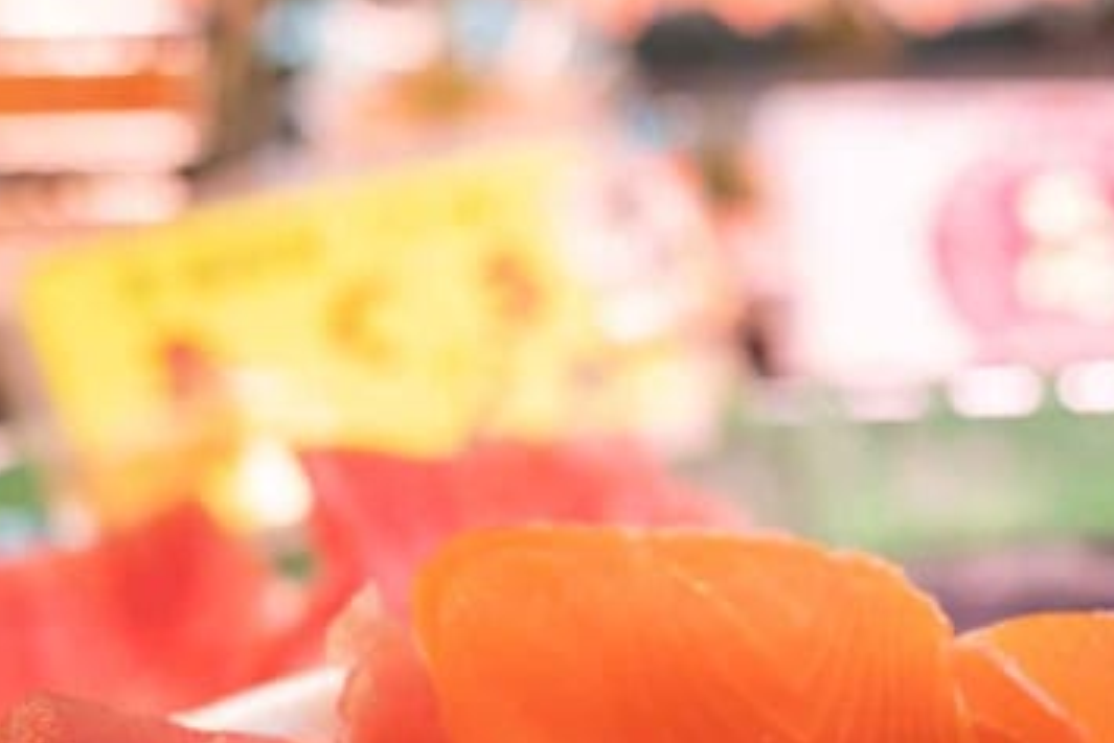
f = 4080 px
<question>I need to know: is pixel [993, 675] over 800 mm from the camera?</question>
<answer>No</answer>
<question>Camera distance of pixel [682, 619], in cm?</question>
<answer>The range from the camera to pixel [682, 619] is 44.2 cm.</answer>
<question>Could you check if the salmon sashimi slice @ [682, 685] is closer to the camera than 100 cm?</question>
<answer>Yes</answer>
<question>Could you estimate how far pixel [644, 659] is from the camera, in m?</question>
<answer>Pixel [644, 659] appears at a camera distance of 0.445 m.</answer>
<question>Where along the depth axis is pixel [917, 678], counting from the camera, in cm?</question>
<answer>The z-distance from the camera to pixel [917, 678] is 44.2 cm.</answer>
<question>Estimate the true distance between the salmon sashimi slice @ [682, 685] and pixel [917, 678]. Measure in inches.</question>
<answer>The direct distance between the salmon sashimi slice @ [682, 685] and pixel [917, 678] works out to 1.0 in.</answer>
